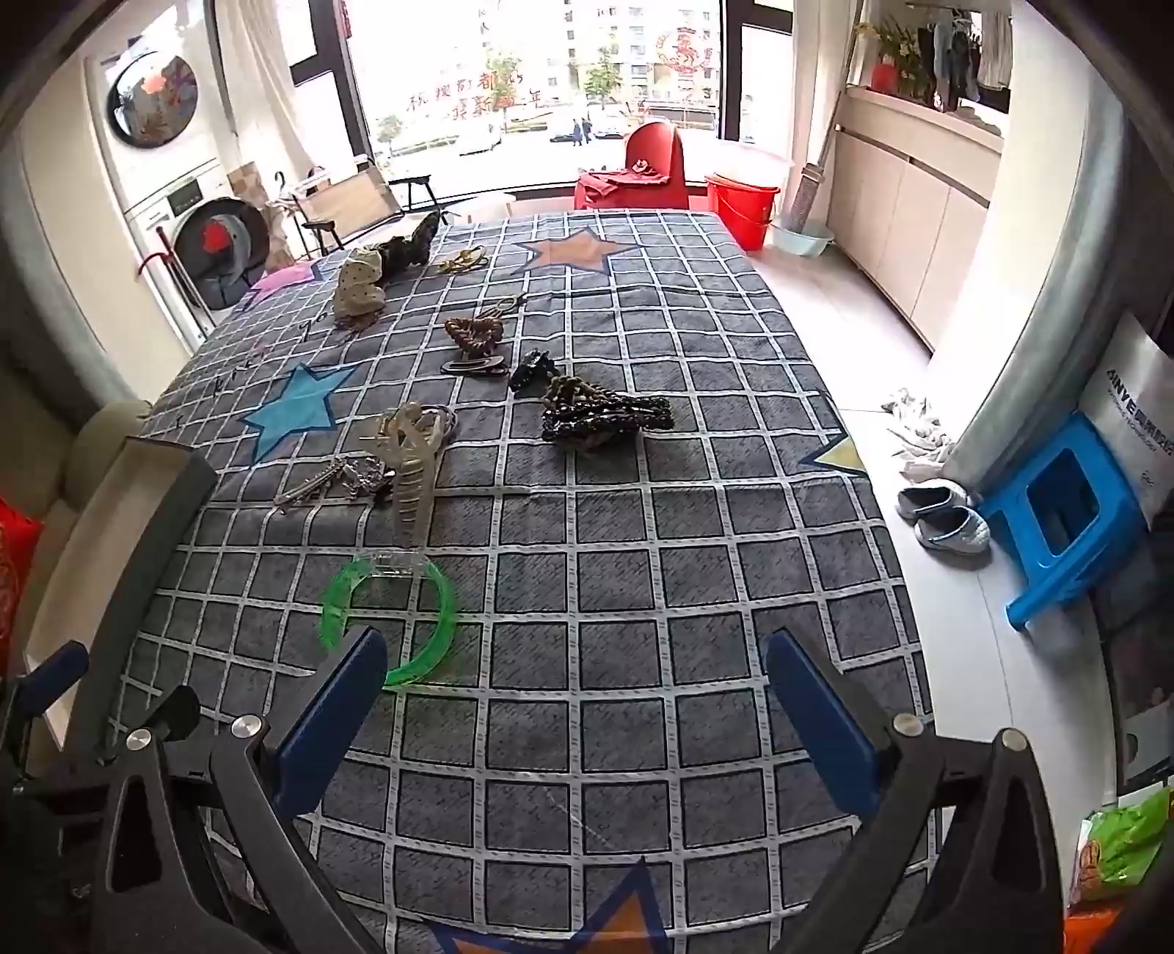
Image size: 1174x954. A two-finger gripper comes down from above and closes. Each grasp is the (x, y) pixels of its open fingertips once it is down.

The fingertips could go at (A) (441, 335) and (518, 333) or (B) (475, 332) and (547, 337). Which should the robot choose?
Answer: A

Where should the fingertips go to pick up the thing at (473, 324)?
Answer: [[442, 346], [511, 328]]

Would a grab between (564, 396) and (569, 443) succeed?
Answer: No

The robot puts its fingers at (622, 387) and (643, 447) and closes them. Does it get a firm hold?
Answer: Yes

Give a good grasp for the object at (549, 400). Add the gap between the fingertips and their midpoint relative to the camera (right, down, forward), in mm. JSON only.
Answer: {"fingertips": [[624, 384], [630, 456]], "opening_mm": 67, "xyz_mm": [34, -54, 288]}

